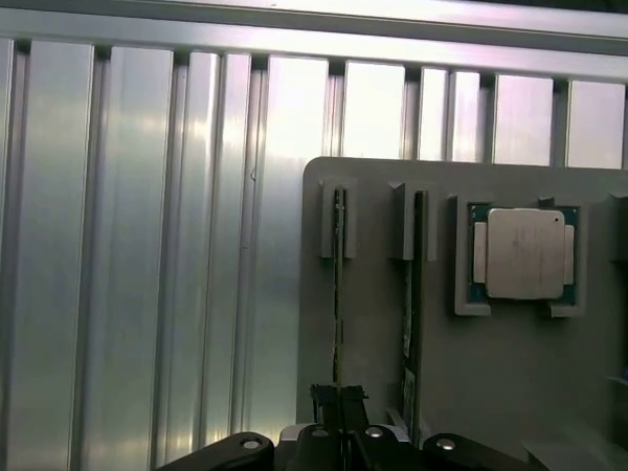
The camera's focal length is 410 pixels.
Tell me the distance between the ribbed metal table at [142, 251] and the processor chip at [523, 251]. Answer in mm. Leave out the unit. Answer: 186
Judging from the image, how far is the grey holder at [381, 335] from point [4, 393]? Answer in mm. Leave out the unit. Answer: 191
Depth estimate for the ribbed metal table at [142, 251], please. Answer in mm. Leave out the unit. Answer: 209
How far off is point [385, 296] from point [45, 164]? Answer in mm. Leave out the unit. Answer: 183
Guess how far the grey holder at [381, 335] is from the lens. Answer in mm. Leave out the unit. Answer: 202
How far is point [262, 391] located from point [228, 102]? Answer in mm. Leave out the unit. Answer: 149
